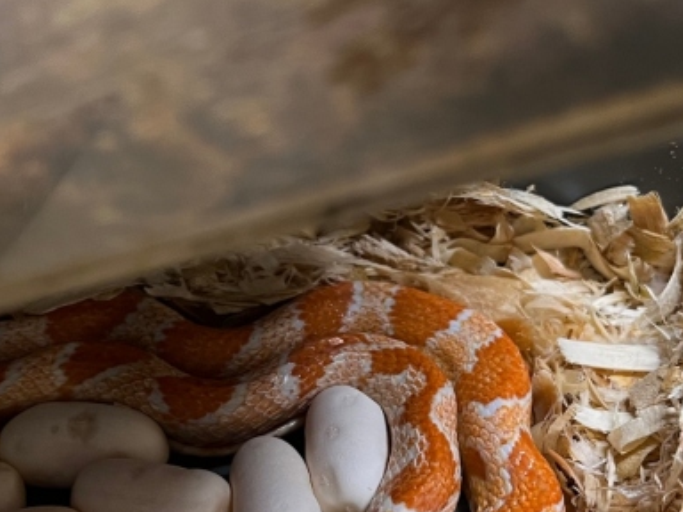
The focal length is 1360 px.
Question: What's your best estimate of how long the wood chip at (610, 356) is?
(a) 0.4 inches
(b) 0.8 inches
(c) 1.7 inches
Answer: (b) 0.8 inches

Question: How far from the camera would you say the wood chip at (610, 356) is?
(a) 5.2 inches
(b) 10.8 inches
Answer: (b) 10.8 inches

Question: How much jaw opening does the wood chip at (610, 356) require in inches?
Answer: 0.2 inches

